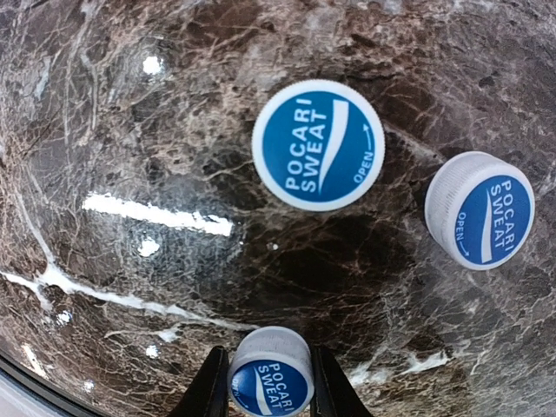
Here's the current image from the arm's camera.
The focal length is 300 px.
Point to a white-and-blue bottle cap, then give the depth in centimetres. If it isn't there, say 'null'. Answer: (270, 380), 8.1 cm
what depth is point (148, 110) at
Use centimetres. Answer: 7.9 cm
